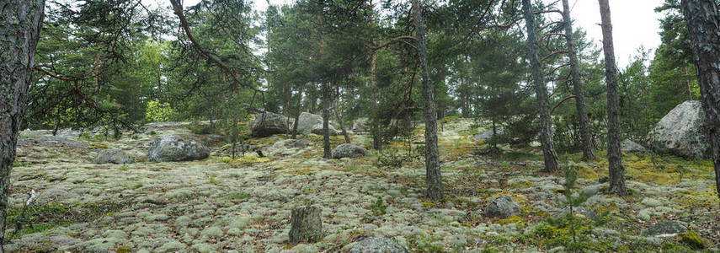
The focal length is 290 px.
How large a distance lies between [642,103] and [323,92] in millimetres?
17553

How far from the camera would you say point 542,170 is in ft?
34.0

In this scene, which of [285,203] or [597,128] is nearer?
[285,203]

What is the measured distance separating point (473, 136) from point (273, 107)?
55.7 feet

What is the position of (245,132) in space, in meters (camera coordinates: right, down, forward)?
(-9.98, 0.55, 25.14)

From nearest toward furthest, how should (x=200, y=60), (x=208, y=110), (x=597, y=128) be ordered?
(x=200, y=60) → (x=597, y=128) → (x=208, y=110)

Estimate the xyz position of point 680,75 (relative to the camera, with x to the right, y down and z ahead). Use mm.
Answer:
(19711, -3138, 17766)

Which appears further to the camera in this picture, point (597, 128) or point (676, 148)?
point (597, 128)

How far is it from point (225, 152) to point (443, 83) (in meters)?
15.0

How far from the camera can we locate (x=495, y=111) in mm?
14883

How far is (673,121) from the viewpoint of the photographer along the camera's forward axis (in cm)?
1153

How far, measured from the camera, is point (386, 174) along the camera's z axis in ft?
36.2

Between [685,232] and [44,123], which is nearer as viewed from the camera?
[685,232]

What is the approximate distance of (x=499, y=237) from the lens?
16.0 ft

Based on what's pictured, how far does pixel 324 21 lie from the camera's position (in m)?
9.42

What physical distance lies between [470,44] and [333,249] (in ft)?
31.3

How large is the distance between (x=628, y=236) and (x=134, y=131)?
918 centimetres

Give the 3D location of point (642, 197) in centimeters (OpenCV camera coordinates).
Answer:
(662, 167, 677)

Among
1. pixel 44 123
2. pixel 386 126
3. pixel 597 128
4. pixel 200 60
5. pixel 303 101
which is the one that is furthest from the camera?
pixel 303 101

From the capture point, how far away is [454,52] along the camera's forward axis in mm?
10406

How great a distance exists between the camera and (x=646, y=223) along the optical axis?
17.5 ft

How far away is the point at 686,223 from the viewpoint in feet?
16.7

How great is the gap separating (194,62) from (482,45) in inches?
389
